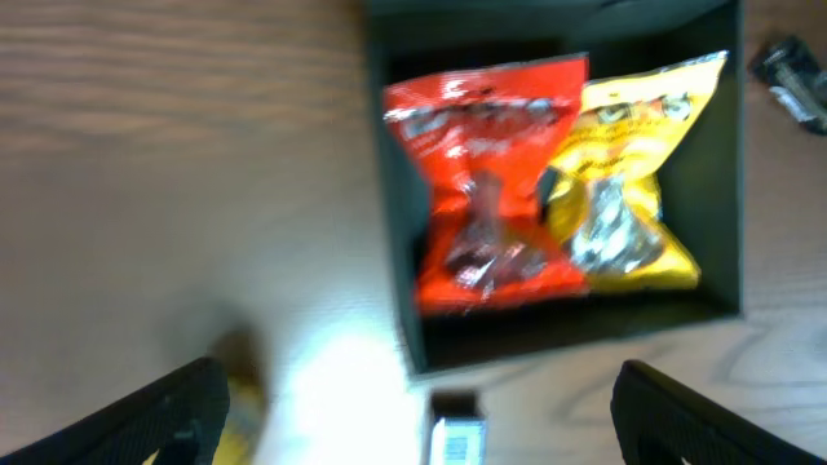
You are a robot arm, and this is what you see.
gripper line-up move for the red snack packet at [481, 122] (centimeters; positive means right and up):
(3.6, 2.5)
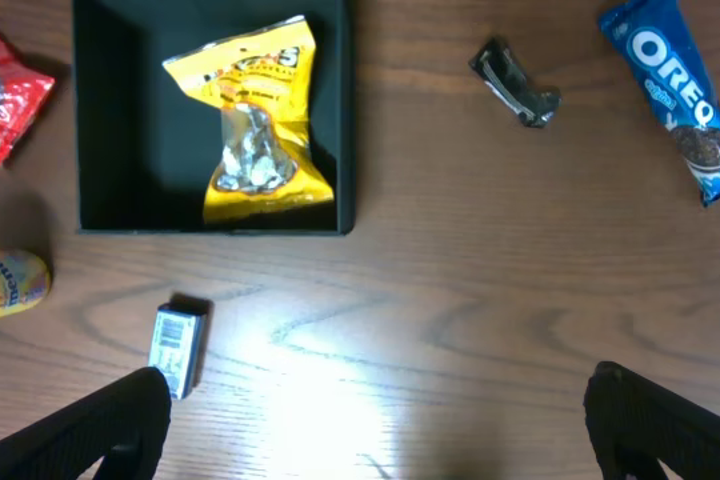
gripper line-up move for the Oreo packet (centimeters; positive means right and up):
(20.7, 8.3)
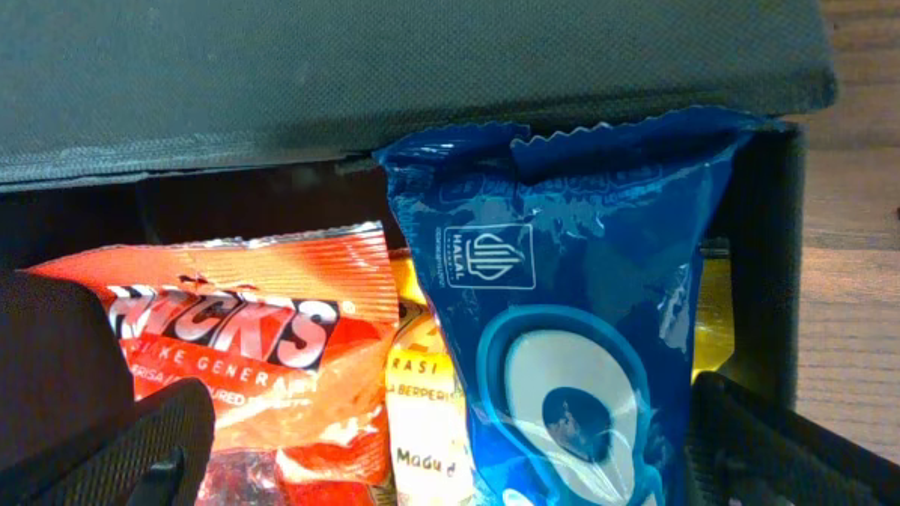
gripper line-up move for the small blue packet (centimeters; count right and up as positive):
(1.7, 4.2)
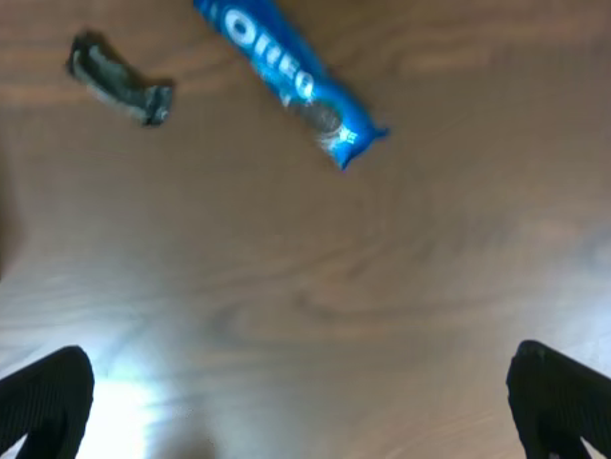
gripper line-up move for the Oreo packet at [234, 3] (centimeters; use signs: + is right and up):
(-4.8, 8.2)
